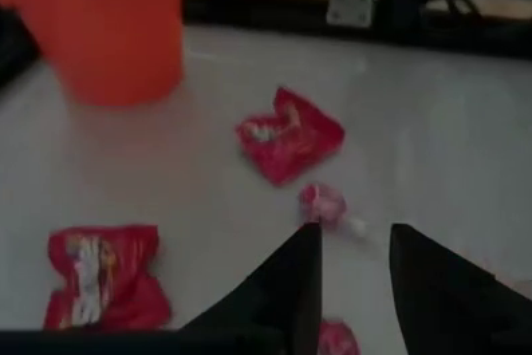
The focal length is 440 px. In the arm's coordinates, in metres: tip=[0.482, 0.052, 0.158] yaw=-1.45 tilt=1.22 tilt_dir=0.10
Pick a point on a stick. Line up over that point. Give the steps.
Stick: pixel (326, 205)
Where the gripper would land: below the picture
Error right in the picture ~ -0.001 m
Error up in the picture ~ 0.135 m
Picture right, in the arm's axes = (cos(yaw), sin(yaw)) = (cos(-1.45), sin(-1.45)) = (0.121, -0.993)
Picture up, in the arm's axes = (-sin(yaw), cos(yaw)) = (0.993, 0.121)
Move = error right * picture right + error up * picture up = -0.001 * (0.121, -0.993) + 0.135 * (0.993, 0.121) = (0.134, 0.017) m
Target = tip + move = (0.482, 0.052) + (0.134, 0.017) = (0.616, 0.069) m
Distance to move = sqrt(0.134**2 + 0.017**2) = 0.135 m
Lined up before the move (within 0.02 m)? 0.135 >= 0.02, so no
